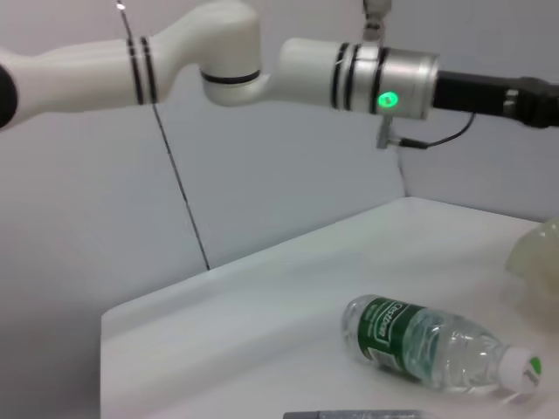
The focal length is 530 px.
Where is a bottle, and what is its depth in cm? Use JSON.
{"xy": [439, 348], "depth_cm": 42.0}
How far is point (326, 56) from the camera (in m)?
0.482
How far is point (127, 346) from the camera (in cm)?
70.6
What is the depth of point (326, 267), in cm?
78.6
